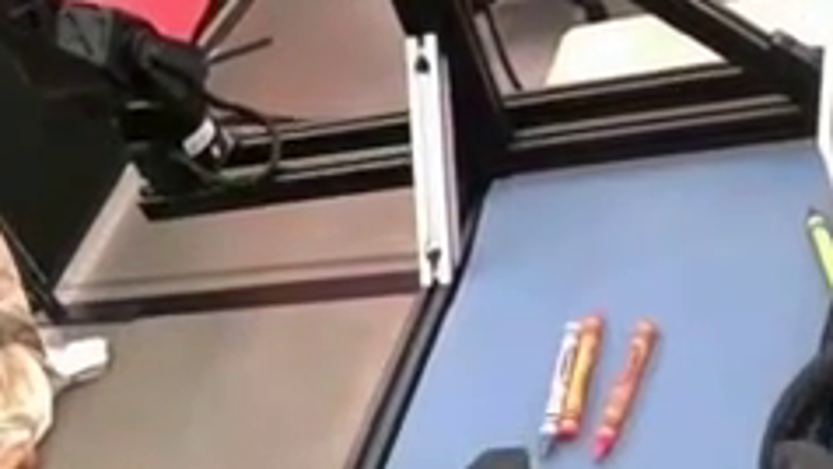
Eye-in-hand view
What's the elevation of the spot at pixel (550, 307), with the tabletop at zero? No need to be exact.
~0 cm

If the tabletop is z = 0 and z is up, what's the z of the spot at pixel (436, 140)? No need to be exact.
~6 cm

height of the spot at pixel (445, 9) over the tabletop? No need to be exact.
~12 cm

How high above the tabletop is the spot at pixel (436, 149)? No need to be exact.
~6 cm

